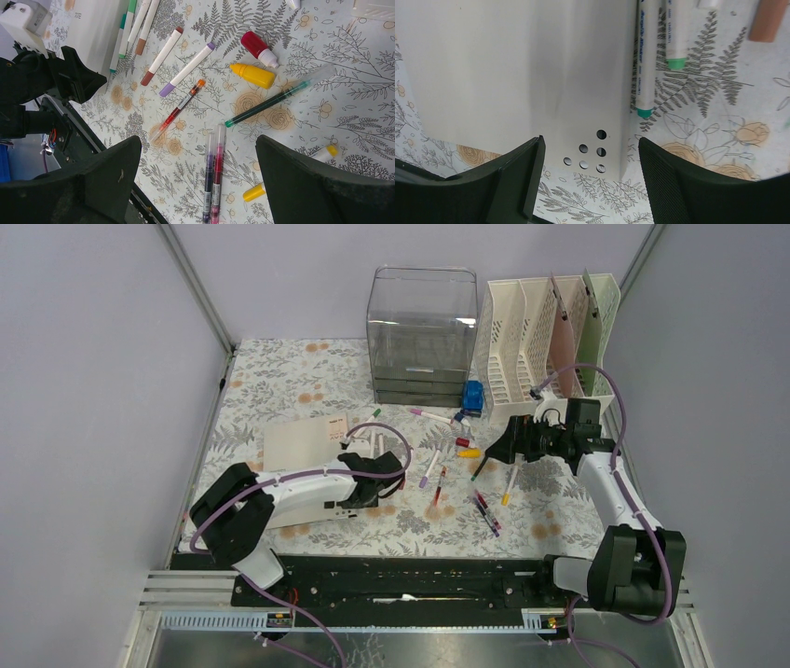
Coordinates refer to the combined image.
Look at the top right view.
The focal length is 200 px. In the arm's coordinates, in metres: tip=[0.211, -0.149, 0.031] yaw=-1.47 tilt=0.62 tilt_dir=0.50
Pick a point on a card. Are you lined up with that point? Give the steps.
Card: pixel (488, 69)
Where the gripper would land if lowered vertically: (592, 136)
Offset right in the picture ≈ -0.100 m
Offset up in the picture ≈ 0.046 m
Picture right, in the arm's axes = (cos(yaw), sin(yaw)) = (cos(-1.47), sin(-1.47)) = (0.101, -0.995)
Picture up, in the arm's axes = (-sin(yaw), cos(yaw)) = (0.995, 0.101)
Move = offset right × picture right + offset up × picture up = -0.100 × (0.101, -0.995) + 0.046 × (0.995, 0.101) = (0.036, 0.104) m
Target = tip + move = (0.211, -0.149) + (0.036, 0.104) = (0.247, -0.045) m
Length of the move = √(0.036² + 0.104²) = 0.110 m
Lined up (within 0.02 m)? 0.110 ≥ 0.02, so no
